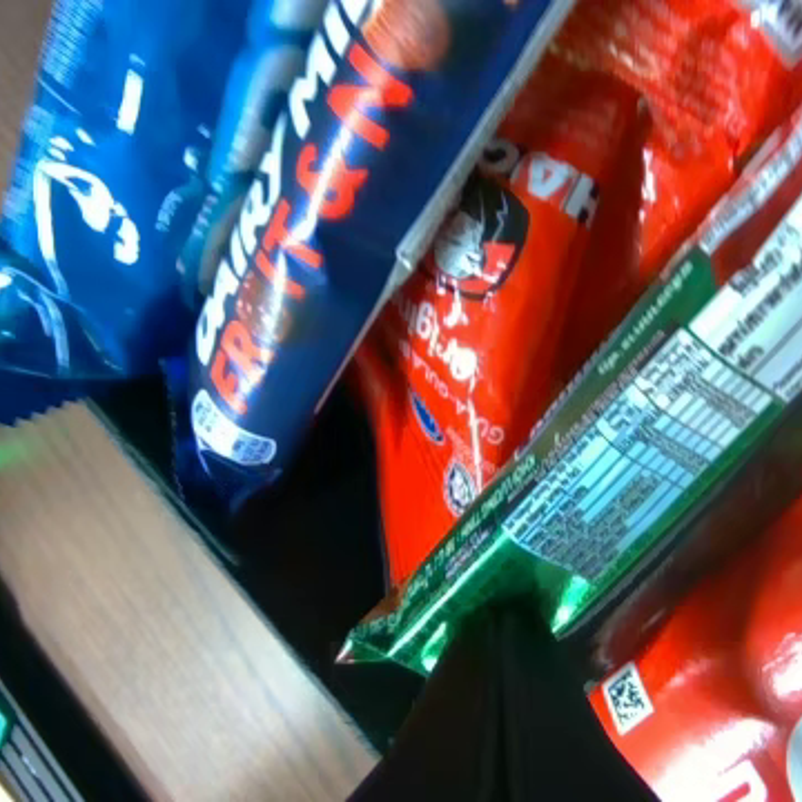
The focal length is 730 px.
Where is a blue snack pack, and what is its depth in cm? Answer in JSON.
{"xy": [419, 65], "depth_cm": 7.6}
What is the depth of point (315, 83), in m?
0.082
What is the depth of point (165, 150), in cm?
10.0
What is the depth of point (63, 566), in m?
0.322
